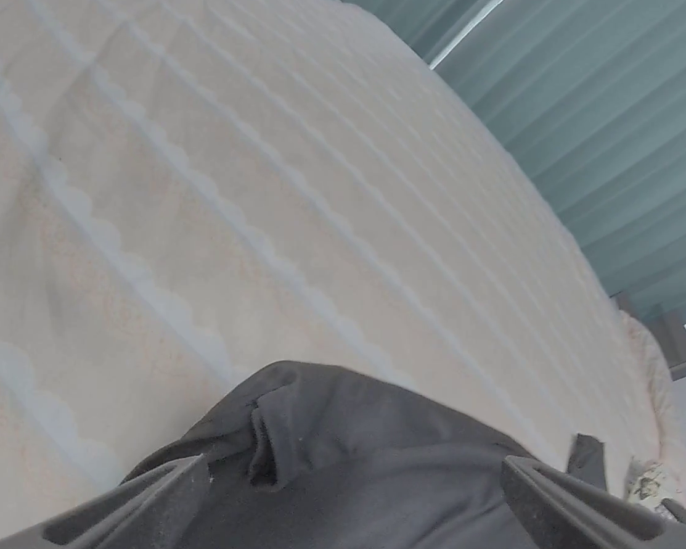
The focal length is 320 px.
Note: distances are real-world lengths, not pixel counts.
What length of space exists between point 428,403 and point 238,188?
0.670ft

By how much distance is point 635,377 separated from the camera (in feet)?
2.487

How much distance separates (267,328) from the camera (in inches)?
7.20

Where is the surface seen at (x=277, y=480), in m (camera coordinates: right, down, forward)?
(-0.033, 0.098, 0.133)

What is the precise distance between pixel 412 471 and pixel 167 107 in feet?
1.049

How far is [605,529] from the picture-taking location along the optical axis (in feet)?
0.125

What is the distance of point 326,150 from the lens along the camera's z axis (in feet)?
1.031

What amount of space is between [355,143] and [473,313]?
0.754 ft

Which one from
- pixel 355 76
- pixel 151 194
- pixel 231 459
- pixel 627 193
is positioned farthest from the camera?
pixel 627 193

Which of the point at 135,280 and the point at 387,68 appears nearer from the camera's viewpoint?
the point at 135,280

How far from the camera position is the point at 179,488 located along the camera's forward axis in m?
0.070

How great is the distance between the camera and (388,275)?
0.888ft

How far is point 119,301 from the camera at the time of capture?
0.463ft

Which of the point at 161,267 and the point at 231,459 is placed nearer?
the point at 231,459

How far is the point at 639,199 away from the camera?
3.487ft

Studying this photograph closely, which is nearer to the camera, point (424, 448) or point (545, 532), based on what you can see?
point (545, 532)

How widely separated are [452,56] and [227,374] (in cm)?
146.1

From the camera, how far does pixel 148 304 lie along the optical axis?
15.0 centimetres

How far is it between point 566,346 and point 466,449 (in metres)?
0.388

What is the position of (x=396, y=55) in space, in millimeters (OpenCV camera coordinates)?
(134, -578, 755)

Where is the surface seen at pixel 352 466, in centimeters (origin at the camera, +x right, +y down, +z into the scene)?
(0.5, 10.7, 16.0)

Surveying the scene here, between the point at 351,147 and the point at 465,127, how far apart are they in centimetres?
56.5

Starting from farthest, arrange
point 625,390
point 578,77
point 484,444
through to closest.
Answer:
point 578,77 > point 625,390 > point 484,444
